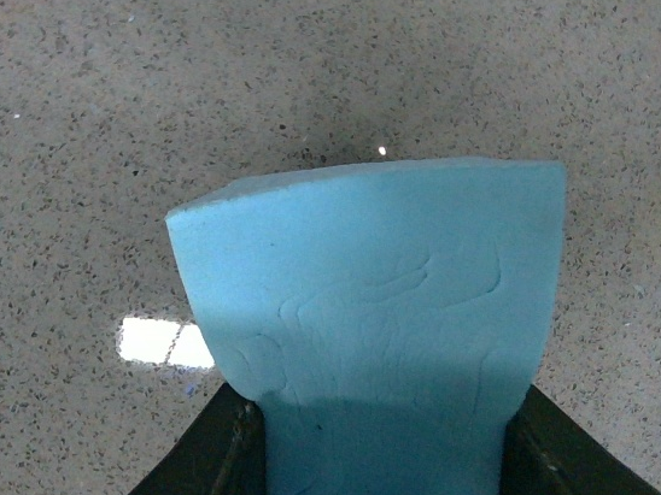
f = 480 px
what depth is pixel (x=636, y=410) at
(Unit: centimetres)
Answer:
25.0cm
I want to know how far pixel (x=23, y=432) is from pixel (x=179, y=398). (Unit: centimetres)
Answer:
7.1cm
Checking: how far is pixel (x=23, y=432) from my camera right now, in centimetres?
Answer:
21.3cm
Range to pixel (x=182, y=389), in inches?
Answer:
8.7in
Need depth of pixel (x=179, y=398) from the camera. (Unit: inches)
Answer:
8.7in
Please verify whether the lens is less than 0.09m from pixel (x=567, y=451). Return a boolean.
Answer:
true
